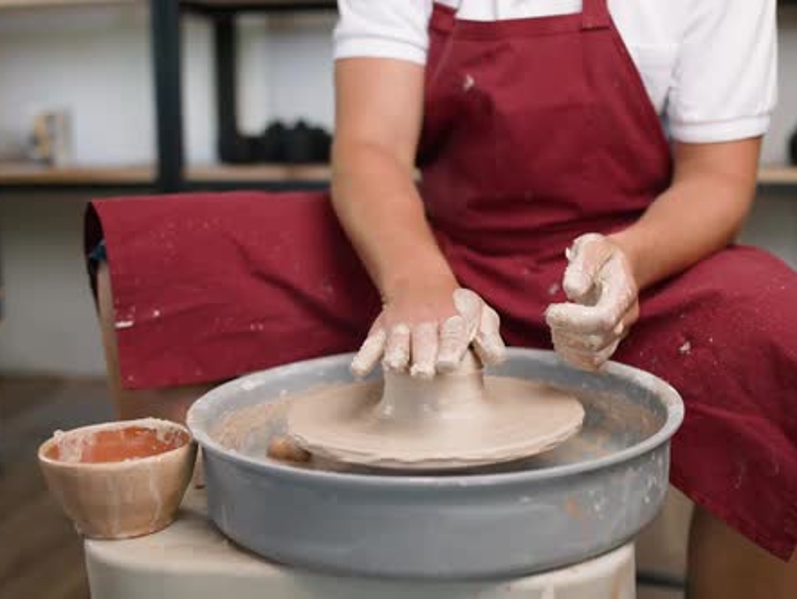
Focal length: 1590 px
**What's the range from the camera to the gray basin near <440, 506> (cm)? No need to be exact. Spell it out.**
One hundred thirty-two centimetres

**Along the viewing direction, how far away is the lump of clay near <433, 419> (cm)? No need to be exact. Spell it out.**
One hundred fifty-four centimetres

**Can you estimate how far the lump of clay near <433, 419> is from the gray basin near <440, 506> (cm)? No need to be exact. Spell it out.**
Twenty-two centimetres

**Actual length of the gray basin near <440, 506>, please. Report lengths in cm. No need to be exact. Spell it out.**
Thirty-nine centimetres

